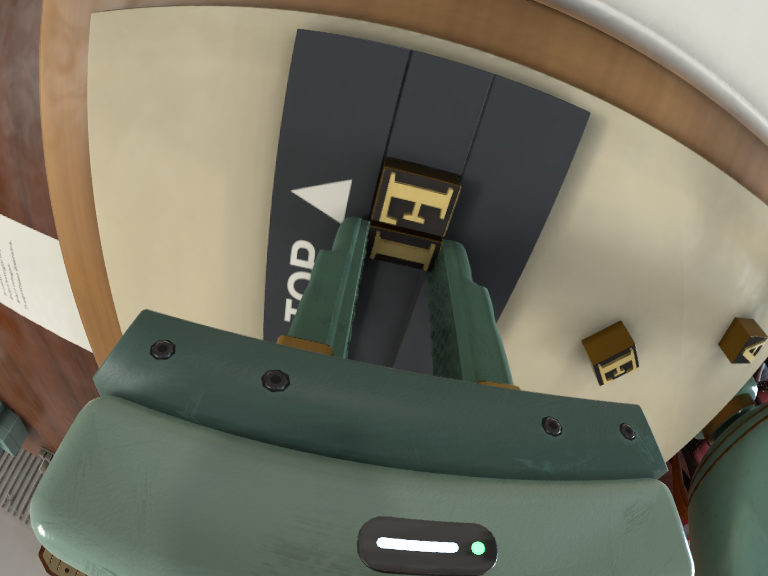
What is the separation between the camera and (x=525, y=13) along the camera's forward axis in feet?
0.397

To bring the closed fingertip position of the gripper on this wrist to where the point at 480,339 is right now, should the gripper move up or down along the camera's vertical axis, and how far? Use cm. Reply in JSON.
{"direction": "down", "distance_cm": 2.9}

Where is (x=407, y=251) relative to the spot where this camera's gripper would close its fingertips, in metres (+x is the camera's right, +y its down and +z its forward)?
(0.002, 0.002, -0.011)

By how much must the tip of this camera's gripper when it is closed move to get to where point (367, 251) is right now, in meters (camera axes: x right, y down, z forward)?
(-0.012, 0.001, -0.008)

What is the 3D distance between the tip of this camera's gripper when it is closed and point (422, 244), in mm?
14

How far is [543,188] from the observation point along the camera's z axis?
0.137 m

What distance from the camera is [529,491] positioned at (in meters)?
0.051

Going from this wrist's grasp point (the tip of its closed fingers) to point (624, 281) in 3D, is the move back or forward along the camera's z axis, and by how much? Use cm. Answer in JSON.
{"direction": "forward", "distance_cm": 2.9}

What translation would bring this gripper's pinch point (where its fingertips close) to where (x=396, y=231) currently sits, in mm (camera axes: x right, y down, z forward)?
(-2, -6, -13)

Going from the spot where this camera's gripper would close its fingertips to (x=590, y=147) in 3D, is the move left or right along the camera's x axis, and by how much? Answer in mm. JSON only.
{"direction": "right", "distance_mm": 84}

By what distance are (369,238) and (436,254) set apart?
0.085 ft

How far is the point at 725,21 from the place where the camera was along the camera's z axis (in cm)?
9.8

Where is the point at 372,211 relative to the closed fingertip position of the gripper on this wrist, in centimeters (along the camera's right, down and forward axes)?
(-1.1, -1.5, -0.3)

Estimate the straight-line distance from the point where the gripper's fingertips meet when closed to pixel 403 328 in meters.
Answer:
0.053

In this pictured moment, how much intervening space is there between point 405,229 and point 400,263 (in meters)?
0.013

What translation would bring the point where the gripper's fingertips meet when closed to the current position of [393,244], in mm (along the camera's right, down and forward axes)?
(-3, -1, -13)

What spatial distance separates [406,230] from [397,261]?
0.013 m

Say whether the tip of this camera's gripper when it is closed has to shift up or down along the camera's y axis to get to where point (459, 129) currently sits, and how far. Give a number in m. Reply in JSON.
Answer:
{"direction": "up", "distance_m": 0.042}

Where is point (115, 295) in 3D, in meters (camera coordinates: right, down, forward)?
(-0.173, 0.005, 0.204)

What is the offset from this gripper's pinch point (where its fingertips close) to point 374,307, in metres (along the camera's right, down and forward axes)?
(-0.011, 0.025, 0.036)
